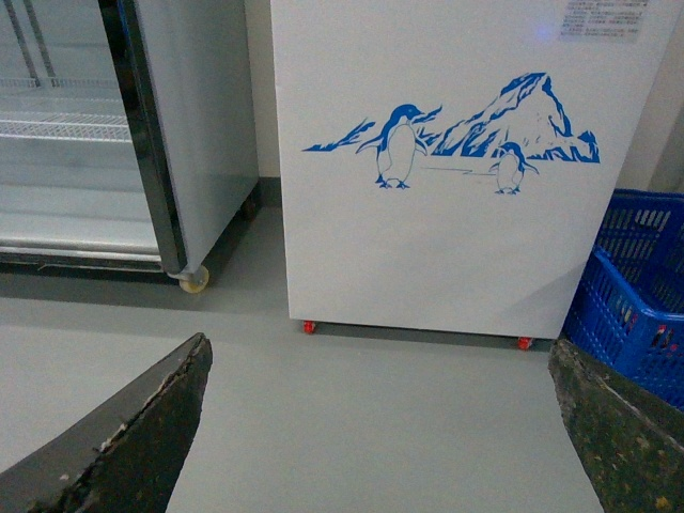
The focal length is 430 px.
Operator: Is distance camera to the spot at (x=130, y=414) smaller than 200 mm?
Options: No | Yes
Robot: Yes
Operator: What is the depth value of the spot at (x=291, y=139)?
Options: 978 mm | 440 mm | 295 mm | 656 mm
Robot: 656 mm
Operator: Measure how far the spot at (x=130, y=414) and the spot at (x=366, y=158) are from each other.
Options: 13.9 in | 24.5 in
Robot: 24.5 in
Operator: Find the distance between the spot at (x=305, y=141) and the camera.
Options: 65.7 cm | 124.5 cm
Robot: 65.7 cm
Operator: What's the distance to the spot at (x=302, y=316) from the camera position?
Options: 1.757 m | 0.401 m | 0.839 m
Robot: 0.839 m
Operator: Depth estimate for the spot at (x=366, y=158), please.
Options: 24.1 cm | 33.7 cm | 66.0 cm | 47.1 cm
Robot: 66.0 cm
